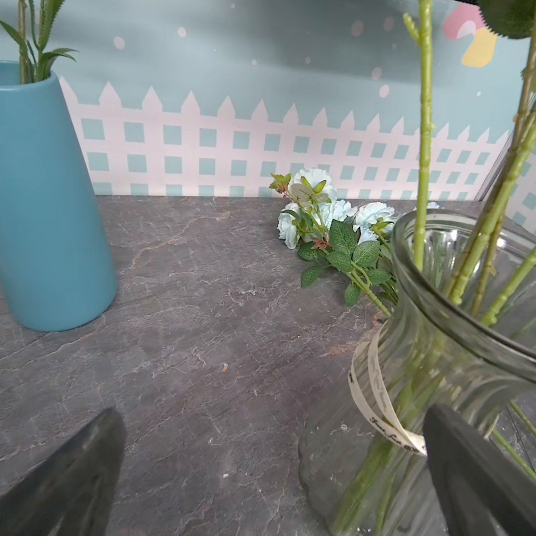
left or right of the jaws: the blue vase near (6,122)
The blue vase near (6,122)? left.
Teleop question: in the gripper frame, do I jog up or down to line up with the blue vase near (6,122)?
Go up.
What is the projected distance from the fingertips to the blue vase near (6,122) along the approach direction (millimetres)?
About 156 mm along the axis.
